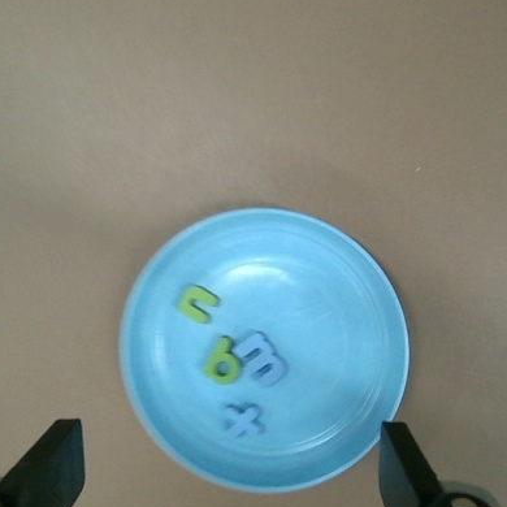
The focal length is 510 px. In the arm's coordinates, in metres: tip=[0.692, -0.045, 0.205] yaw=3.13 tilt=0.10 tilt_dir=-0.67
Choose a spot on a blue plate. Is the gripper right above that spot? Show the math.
Blue plate: pixel (265, 341)
Where the gripper would land: (271, 336)
Gap right in the picture: about -0.003 m
Gap up in the picture: about -0.003 m
Picture right, in the arm's axes = (cos(yaw), sin(yaw)) = (cos(3.13), sin(3.13)) = (-1.000, 0.012)
Picture up, in the arm's axes = (-sin(yaw), cos(yaw)) = (-0.012, -1.000)
Move = gap right * picture right + gap up * picture up = -0.003 * (-1.000, 0.012) + (-0.003) * (-0.012, -1.000) = (0.003, 0.003) m
Goal = tip + move = (0.692, -0.045) + (0.003, 0.003) = (0.695, -0.042) m
Length of the move = sqrt(0.003^2 + 0.003^2) = 0.004 m
Lined up (within 0.02 m)? 0.004 < 0.02, so yes
